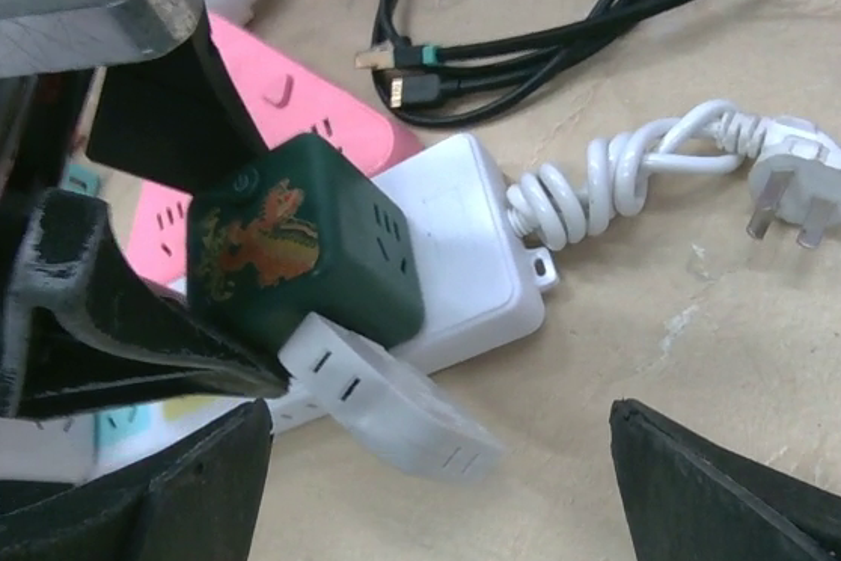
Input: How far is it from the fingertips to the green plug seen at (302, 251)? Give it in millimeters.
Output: 66 mm from the fingertips.
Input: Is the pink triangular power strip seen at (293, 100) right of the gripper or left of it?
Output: I'd say left.
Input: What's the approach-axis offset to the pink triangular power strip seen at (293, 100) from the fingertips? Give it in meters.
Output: Looks like 0.176 m.
